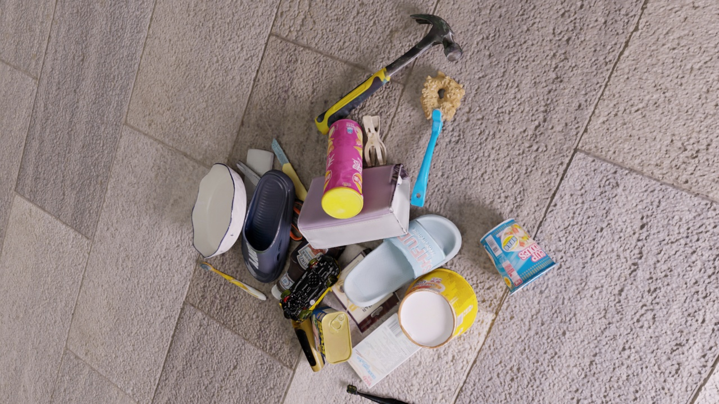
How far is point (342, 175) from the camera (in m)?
0.919
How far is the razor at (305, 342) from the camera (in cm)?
109.7
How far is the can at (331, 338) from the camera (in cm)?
105.1
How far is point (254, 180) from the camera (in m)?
1.089
